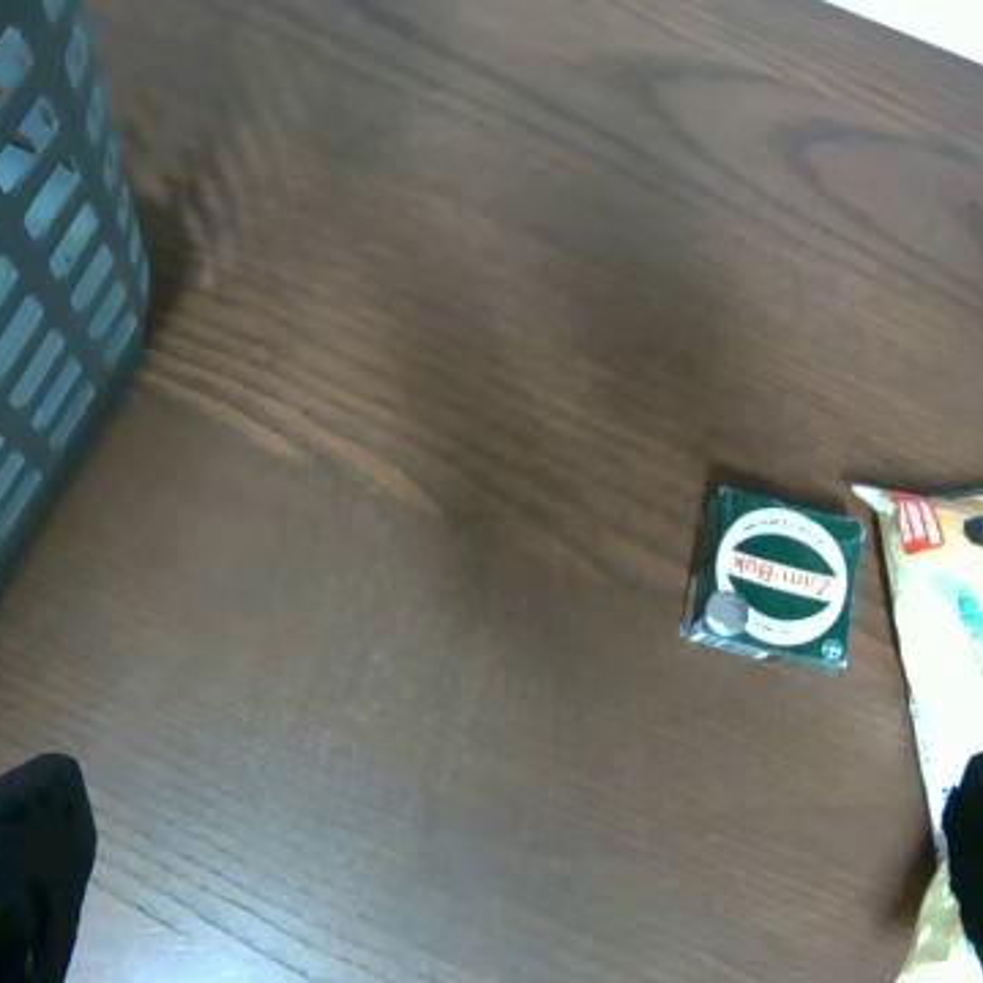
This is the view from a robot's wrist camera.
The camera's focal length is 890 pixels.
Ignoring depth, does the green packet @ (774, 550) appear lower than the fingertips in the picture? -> Nope.
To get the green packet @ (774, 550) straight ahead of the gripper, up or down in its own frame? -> You'd move down.
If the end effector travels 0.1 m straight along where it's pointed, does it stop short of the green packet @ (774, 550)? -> yep
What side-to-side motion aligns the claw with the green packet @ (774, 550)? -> I'd say 106 mm right.
